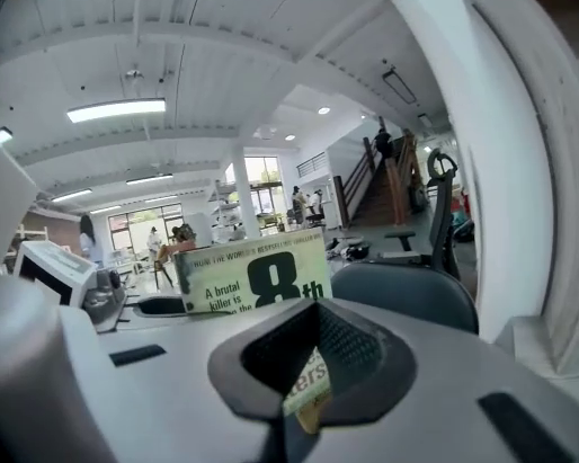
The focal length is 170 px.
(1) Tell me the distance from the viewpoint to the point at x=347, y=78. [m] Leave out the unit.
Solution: 1.787
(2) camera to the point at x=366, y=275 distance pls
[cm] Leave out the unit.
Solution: 40.4
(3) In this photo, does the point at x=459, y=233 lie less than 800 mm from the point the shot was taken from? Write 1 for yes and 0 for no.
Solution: 0
